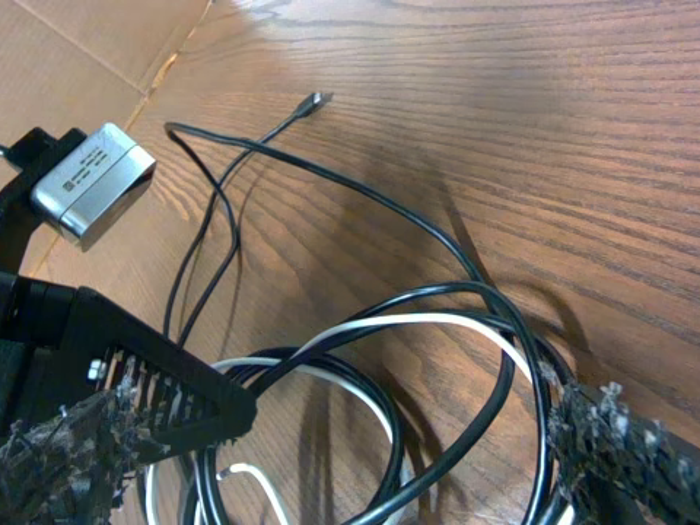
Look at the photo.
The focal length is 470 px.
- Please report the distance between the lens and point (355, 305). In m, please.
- 0.237 m
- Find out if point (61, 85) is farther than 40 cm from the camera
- Yes
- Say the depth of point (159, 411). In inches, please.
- 6.2 in
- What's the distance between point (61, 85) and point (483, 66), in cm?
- 70.9 cm
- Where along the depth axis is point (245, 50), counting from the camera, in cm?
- 54.3 cm
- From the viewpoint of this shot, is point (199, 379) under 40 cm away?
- Yes
